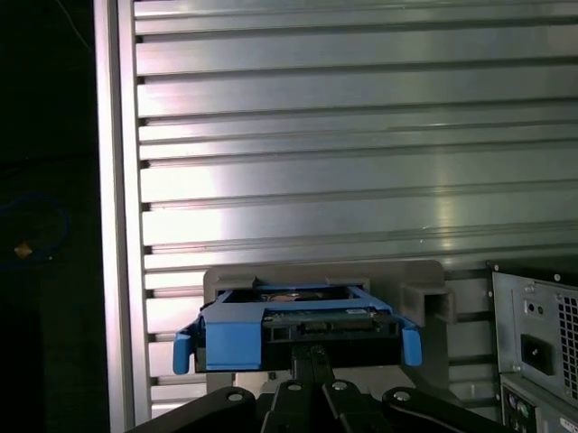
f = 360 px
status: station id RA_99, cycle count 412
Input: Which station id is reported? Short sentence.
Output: The station id is RA_99.
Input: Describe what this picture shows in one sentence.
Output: A black gripper reaches toward a blue and black device in a grey fixture on a ribbed metal table, with metal-cased equipment at the right edge.
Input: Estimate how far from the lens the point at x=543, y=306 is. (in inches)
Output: 11.0 inches
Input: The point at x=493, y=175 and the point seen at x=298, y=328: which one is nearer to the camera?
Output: the point seen at x=298, y=328
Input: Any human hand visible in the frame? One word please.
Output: No
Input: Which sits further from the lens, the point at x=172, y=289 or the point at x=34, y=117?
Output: the point at x=34, y=117
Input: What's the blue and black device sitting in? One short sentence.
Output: It's sitting in a grey fixture on the ribbed metal surface.
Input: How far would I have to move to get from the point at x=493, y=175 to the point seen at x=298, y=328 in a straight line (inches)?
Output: 10.5 inches
